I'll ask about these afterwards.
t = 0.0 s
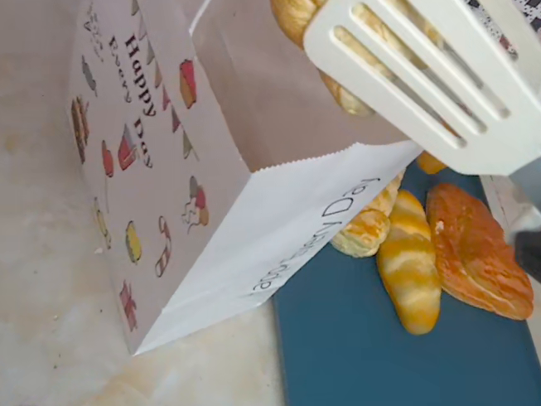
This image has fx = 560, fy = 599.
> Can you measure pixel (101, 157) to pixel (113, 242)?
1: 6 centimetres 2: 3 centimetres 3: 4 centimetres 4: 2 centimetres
1: 6 centimetres
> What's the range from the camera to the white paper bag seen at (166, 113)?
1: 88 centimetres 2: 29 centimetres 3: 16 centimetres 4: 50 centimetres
2: 29 centimetres
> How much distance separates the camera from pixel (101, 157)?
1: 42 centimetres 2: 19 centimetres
1: 42 centimetres
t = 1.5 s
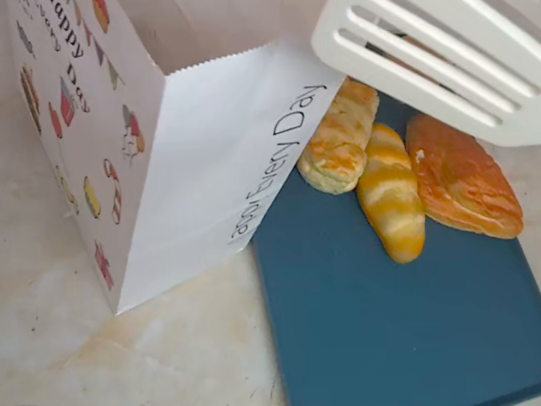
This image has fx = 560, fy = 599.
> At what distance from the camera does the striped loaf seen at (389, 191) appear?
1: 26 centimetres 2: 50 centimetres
2: 50 centimetres
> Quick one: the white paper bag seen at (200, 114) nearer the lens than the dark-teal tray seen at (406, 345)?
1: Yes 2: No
1: Yes
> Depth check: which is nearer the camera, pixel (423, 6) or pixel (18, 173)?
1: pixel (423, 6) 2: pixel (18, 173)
1: pixel (423, 6)
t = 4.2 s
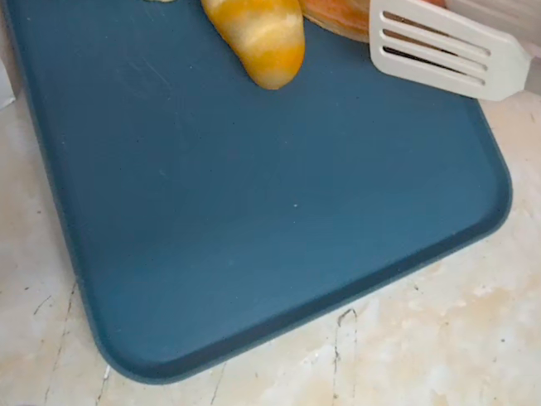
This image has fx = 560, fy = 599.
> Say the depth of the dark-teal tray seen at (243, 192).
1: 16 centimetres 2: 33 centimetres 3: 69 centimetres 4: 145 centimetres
2: 33 centimetres
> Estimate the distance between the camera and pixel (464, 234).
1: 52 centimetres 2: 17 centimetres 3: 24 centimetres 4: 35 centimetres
4: 35 centimetres
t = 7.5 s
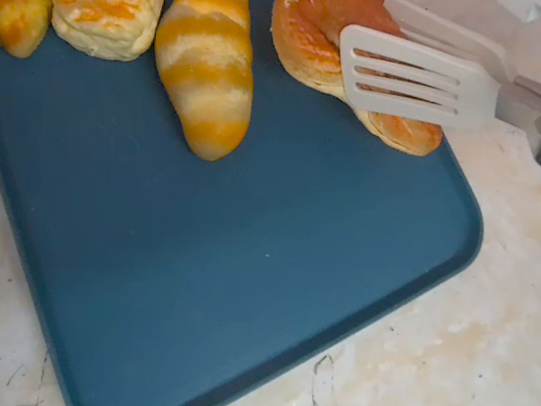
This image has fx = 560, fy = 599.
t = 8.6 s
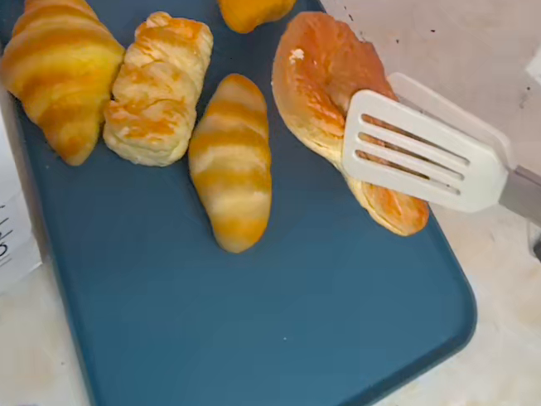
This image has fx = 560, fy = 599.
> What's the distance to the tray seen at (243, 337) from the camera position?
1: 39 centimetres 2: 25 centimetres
1: 39 centimetres
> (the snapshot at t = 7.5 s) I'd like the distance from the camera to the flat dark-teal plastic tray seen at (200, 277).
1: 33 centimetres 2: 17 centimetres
1: 33 centimetres
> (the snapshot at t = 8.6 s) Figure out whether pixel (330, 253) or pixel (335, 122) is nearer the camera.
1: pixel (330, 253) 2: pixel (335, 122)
2: pixel (335, 122)
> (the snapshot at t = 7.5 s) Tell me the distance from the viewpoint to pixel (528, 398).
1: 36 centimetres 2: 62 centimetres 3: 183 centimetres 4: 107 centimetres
1: 36 centimetres
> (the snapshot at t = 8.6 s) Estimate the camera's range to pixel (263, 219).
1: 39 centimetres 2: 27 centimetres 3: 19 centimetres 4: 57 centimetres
1: 39 centimetres
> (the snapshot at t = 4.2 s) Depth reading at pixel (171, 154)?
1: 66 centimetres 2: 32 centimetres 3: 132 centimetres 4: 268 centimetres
2: 32 centimetres
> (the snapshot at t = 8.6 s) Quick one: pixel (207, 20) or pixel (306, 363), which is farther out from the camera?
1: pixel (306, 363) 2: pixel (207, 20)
2: pixel (207, 20)
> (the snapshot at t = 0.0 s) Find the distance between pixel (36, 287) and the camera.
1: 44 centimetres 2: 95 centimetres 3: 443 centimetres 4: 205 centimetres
1: 44 centimetres
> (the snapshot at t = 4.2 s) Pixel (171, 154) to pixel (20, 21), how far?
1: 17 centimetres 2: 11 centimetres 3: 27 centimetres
2: 11 centimetres
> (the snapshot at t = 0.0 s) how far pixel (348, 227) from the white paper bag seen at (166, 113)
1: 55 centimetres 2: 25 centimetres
2: 25 centimetres
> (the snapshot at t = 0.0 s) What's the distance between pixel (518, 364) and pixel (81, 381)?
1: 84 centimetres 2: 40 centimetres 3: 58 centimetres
2: 40 centimetres
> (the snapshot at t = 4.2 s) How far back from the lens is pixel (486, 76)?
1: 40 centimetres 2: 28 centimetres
2: 28 centimetres
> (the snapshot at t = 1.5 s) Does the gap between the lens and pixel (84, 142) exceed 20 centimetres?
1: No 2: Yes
2: Yes
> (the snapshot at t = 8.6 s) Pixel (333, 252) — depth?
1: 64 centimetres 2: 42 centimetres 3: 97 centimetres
2: 42 centimetres
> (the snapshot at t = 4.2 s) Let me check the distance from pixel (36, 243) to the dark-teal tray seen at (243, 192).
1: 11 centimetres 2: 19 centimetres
1: 11 centimetres
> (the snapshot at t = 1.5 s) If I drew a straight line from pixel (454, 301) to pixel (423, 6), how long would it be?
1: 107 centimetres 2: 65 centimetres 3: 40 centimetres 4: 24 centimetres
3: 40 centimetres
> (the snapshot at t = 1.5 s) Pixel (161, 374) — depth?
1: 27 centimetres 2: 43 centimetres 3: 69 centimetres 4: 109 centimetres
2: 43 centimetres
